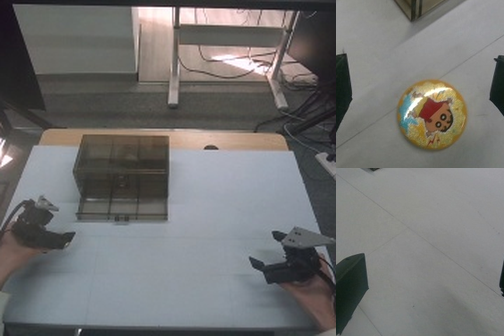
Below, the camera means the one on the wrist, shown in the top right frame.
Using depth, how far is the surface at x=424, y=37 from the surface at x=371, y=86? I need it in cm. ~5.0 cm.
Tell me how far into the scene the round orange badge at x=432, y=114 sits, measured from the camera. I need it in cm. ~12.2 cm.
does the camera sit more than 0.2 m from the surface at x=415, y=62 No.
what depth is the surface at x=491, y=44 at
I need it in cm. ~13.8 cm.
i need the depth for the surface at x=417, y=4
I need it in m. ~0.122 m.
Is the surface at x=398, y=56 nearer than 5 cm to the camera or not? No.
